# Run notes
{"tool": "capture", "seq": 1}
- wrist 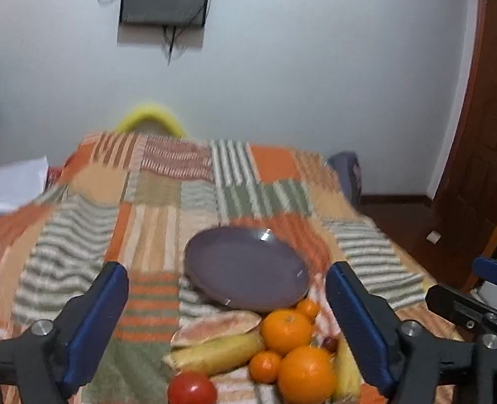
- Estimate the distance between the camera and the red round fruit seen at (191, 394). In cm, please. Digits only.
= 23.4
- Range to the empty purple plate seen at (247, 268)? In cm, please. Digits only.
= 46.5
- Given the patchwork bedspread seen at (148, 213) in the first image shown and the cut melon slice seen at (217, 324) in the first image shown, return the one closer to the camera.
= cut melon slice
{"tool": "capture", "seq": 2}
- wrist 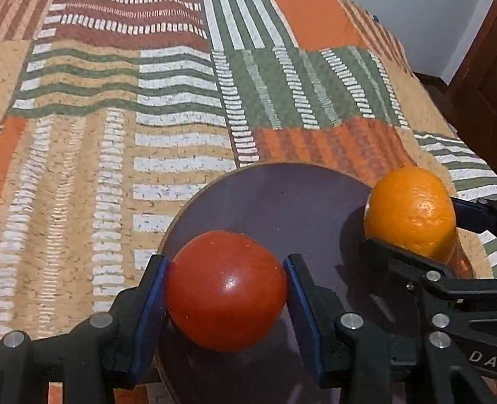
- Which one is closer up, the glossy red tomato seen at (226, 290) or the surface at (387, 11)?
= glossy red tomato seen at (226, 290)
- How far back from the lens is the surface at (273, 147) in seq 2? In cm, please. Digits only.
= 24.7
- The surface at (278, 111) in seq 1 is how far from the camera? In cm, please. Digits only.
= 157.5
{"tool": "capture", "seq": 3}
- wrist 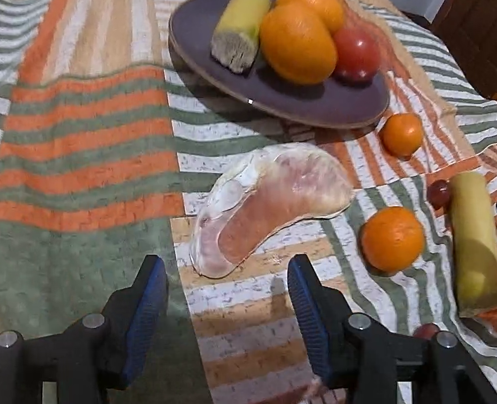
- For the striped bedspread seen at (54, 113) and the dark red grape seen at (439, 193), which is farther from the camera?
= dark red grape
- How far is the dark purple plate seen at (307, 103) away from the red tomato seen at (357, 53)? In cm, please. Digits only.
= 6.6
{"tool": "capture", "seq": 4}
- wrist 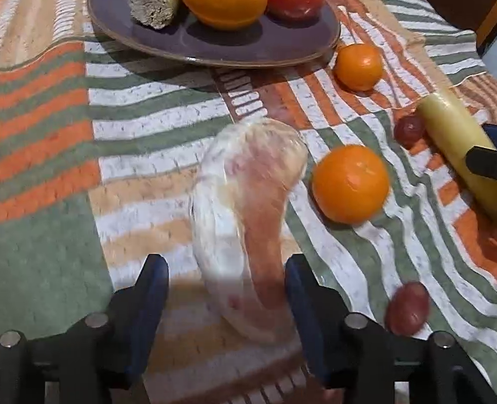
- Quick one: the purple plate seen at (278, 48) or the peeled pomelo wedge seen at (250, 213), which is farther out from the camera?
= purple plate
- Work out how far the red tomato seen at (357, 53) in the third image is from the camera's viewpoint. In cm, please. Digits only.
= 21.6
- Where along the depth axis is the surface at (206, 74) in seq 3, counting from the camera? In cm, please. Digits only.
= 17.6
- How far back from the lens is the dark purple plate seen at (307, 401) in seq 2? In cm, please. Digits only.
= 13.2
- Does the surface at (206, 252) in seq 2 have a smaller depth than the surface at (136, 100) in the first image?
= Yes
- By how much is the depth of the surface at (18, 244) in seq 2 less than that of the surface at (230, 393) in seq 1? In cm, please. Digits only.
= 13.7
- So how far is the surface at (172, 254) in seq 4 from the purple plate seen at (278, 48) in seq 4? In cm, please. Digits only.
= 14.5
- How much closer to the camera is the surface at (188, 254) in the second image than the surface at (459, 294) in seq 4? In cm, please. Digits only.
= 3.2
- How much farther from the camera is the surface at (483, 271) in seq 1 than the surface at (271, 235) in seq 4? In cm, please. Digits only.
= 8.2
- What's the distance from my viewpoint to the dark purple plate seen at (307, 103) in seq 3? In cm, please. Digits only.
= 21.3
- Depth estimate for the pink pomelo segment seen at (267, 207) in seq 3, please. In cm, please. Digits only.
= 15.5
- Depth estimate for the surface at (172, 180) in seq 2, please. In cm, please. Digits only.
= 20.0
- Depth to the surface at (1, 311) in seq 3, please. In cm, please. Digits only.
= 9.6
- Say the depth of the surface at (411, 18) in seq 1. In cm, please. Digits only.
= 145.8
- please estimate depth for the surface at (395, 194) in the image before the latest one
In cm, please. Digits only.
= 19.6
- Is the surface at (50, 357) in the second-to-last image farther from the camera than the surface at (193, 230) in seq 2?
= No
